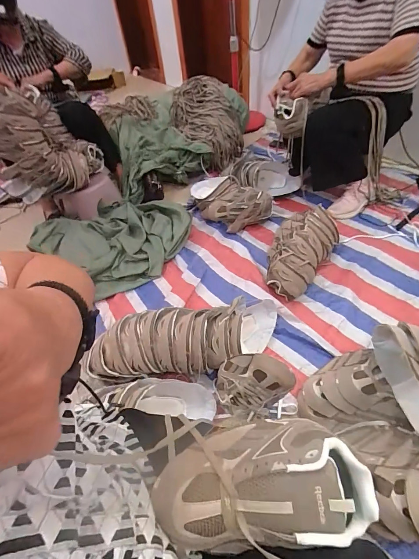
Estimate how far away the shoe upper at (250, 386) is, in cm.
68.9
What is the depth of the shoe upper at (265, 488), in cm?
33.8
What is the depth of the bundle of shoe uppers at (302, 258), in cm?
106.8
